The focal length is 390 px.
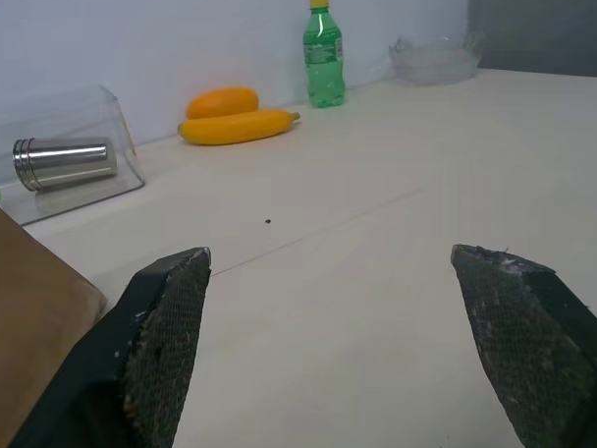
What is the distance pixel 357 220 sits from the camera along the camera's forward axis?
299mm

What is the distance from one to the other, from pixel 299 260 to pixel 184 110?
1.408 feet

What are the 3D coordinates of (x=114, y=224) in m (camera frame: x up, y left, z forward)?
(-0.001, 0.171, 0.359)

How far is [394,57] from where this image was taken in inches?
27.86

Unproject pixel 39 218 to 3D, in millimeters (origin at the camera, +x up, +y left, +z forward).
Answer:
(5, 261, 388)

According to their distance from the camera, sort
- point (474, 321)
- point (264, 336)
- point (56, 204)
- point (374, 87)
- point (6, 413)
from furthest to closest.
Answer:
1. point (374, 87)
2. point (56, 204)
3. point (264, 336)
4. point (6, 413)
5. point (474, 321)

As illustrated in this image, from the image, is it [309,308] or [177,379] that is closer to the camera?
[177,379]

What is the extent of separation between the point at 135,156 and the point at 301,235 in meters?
0.33

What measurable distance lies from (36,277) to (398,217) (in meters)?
0.23

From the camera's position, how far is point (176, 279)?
0.08 metres

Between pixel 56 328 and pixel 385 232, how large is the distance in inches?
8.23

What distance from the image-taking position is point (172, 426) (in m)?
0.07

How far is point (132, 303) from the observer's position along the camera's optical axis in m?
0.07

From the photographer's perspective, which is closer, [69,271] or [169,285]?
[169,285]

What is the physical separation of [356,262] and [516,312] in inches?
7.04

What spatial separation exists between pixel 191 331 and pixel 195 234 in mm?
238

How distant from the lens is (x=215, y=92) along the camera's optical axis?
585mm

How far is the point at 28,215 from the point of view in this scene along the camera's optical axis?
0.40 meters

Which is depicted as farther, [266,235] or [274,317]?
[266,235]

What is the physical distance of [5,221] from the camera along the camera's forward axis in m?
0.20

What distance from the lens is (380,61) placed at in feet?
2.46

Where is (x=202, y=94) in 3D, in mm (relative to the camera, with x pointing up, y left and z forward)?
(199, 147, 595)

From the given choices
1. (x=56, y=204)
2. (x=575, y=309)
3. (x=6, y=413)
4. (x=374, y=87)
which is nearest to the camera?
(x=575, y=309)
